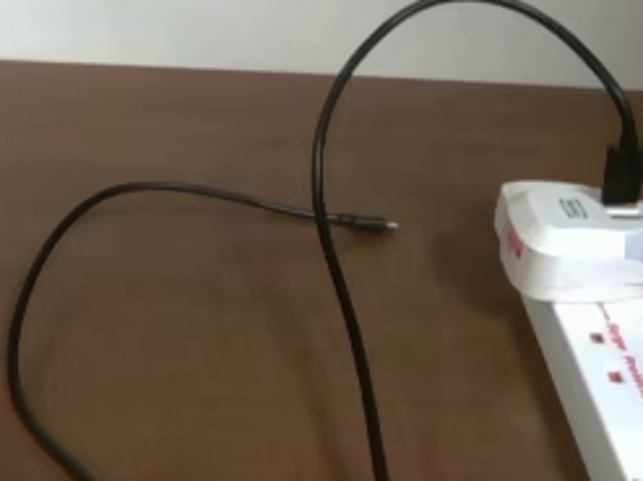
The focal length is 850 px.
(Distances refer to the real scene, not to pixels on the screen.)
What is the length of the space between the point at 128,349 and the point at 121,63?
31.1cm

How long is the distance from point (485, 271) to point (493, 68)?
247mm

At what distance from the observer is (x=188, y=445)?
0.32m

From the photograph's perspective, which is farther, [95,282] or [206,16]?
[206,16]

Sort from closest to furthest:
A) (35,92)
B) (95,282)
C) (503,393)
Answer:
1. (503,393)
2. (95,282)
3. (35,92)

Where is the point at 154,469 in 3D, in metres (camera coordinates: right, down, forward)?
(-0.061, 0.083, 0.310)

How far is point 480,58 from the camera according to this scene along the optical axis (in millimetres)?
626

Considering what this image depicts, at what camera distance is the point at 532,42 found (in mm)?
622

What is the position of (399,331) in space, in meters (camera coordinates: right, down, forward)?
(0.034, 0.040, 0.388)

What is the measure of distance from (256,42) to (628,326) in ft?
1.15

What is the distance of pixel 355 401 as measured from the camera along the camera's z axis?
0.35 meters

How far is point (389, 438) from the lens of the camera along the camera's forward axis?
335mm

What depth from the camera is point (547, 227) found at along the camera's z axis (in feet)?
1.20

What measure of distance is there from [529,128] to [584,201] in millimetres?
202

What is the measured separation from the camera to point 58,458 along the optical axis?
0.31 metres

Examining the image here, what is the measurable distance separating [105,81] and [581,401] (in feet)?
1.28

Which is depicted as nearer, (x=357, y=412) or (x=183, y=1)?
(x=357, y=412)

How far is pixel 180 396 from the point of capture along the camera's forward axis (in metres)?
0.34

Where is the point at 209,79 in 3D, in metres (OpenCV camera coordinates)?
(-0.081, -0.116, 0.597)

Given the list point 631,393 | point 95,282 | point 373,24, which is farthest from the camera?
point 373,24

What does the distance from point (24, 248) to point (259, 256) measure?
0.383 ft

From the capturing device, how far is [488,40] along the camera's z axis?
61.8 cm

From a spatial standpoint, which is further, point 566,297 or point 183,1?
point 183,1
